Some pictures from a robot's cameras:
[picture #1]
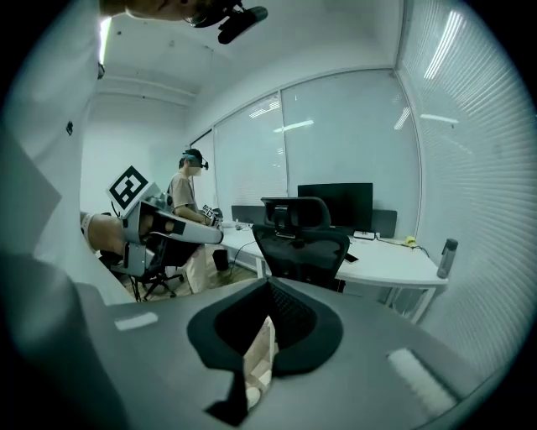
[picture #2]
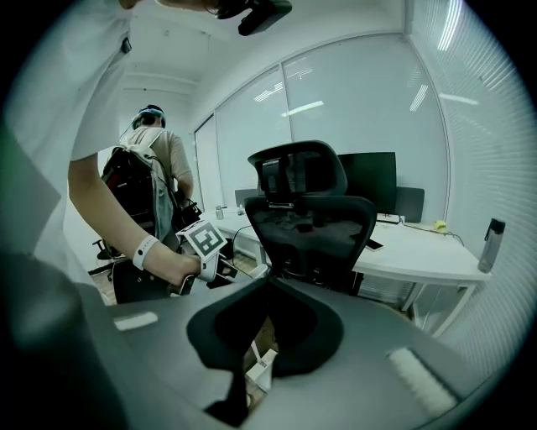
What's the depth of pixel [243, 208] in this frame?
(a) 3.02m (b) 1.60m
(b) 1.60m
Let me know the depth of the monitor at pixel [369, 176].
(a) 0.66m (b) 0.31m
(a) 0.66m
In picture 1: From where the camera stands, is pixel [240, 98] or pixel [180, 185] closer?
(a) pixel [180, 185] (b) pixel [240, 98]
(a) pixel [180, 185]
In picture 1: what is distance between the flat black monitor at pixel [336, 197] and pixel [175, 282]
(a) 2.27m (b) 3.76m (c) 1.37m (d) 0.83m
(a) 2.27m
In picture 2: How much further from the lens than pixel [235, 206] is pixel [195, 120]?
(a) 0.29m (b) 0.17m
(a) 0.29m
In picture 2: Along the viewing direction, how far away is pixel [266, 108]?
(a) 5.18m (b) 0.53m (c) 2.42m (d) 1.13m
(d) 1.13m
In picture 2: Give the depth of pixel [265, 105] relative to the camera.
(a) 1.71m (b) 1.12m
(b) 1.12m
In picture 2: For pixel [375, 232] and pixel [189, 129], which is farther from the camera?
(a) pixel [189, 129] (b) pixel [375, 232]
(a) pixel [189, 129]
